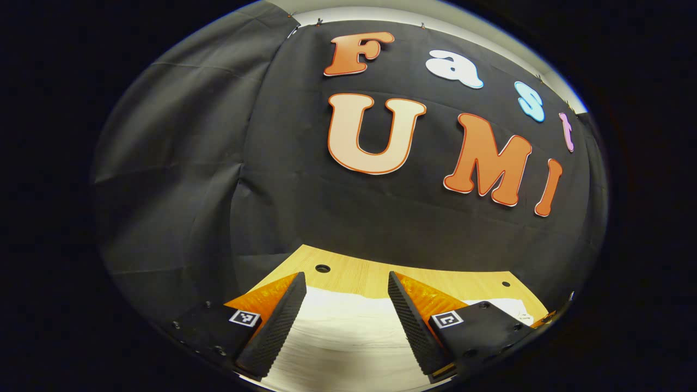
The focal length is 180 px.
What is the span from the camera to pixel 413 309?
0.076 m

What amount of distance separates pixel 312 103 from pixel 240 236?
0.632 m

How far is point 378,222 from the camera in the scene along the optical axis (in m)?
0.585

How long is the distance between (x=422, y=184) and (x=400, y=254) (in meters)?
0.304

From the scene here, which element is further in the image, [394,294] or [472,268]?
[472,268]

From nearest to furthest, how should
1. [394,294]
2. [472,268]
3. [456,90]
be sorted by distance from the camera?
[394,294] → [456,90] → [472,268]

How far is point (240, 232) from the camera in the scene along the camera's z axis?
589 millimetres

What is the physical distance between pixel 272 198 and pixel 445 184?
0.600 m

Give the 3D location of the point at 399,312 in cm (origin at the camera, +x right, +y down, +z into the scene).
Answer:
(3.5, 8.7, 9.2)

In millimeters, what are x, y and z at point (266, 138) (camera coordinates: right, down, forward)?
(-293, -251, 536)

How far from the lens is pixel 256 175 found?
0.564 meters

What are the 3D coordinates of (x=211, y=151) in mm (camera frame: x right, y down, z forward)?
(-461, -189, 428)

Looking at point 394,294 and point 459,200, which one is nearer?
point 394,294

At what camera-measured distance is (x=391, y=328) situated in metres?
0.300

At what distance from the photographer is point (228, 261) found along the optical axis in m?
0.557

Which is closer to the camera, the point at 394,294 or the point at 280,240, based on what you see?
the point at 394,294

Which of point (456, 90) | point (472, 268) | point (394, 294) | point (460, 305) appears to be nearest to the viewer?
point (460, 305)

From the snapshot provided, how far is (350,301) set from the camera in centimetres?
39.4

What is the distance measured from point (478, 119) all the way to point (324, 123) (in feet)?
1.736

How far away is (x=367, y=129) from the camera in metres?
0.504

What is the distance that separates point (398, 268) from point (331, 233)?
1.002 feet

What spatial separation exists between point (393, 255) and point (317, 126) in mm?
588

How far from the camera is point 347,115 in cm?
50.0
